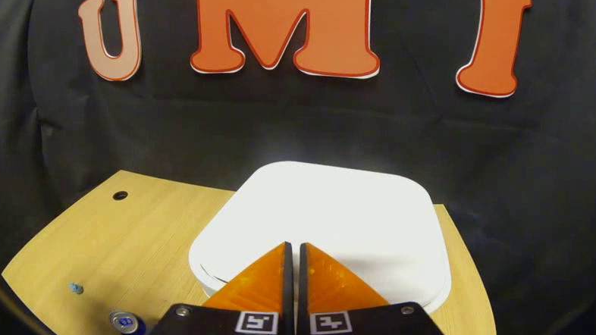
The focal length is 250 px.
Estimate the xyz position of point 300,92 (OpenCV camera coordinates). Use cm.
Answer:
(0.5, -15.4, 42.0)

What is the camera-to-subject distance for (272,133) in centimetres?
49.8

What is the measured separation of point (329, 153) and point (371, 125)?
0.115m

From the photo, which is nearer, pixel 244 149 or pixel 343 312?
pixel 343 312

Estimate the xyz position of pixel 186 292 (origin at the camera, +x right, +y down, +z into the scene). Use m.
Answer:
(-0.213, 0.286, 0.382)

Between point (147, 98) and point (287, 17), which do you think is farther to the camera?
point (147, 98)

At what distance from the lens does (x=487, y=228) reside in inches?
21.63

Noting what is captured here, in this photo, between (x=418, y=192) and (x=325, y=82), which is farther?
(x=325, y=82)

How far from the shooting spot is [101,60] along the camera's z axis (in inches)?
16.34

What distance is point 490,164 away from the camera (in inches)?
18.21

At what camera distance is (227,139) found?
1.758 feet

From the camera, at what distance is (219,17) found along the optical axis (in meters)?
0.325

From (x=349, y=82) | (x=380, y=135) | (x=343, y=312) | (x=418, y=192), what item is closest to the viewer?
(x=343, y=312)

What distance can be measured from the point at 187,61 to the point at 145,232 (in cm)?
47.3

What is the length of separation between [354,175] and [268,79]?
253mm

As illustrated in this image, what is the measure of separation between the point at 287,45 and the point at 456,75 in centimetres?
31.1

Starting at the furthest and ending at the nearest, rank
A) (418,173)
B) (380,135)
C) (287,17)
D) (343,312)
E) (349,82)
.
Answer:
(418,173), (380,135), (349,82), (287,17), (343,312)

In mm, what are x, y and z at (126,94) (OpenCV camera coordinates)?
(-448, -203, 487)

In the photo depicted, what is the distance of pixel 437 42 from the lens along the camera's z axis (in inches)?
12.17

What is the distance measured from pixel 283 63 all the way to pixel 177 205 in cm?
51.3

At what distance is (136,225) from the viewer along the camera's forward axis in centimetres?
52.5

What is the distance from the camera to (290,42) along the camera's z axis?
1.147 feet

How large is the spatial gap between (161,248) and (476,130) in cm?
76.6
